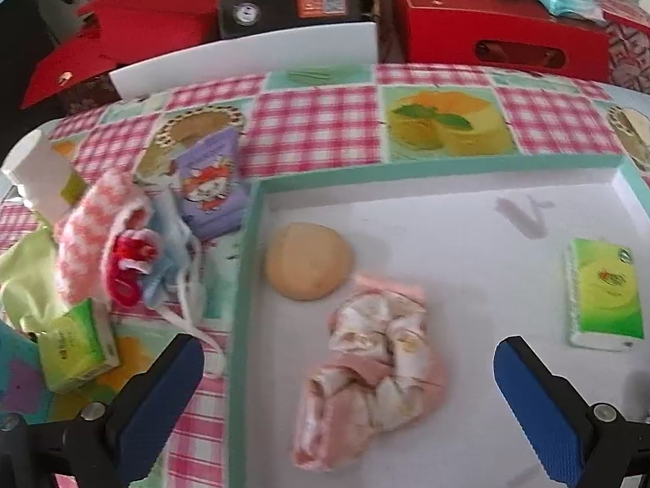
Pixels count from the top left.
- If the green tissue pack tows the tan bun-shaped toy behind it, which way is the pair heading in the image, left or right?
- right
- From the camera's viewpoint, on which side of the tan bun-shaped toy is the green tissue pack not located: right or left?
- left
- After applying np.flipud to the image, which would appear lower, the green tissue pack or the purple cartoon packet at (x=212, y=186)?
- the purple cartoon packet
